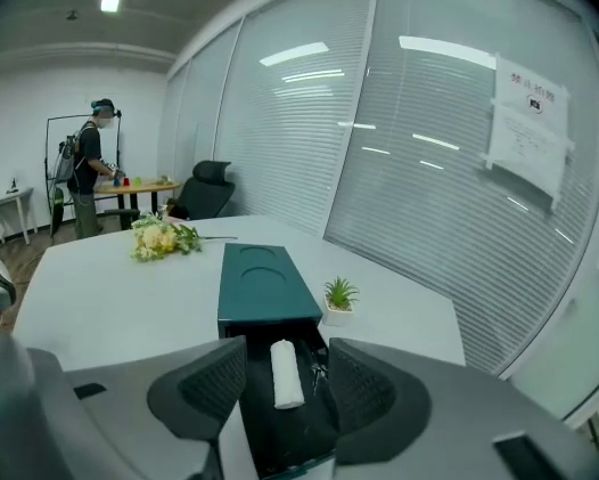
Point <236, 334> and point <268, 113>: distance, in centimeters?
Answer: Roughly 113.8 cm in a straight line.
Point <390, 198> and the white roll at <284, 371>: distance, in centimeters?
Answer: Roughly 69.8 cm in a straight line.
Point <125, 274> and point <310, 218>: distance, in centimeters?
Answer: Roughly 76.7 cm in a straight line.
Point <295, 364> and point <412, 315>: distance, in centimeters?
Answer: Roughly 38.2 cm in a straight line.
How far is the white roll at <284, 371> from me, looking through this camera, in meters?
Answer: About 0.180 m from the camera.
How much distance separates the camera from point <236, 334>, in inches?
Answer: That's 8.1 in.
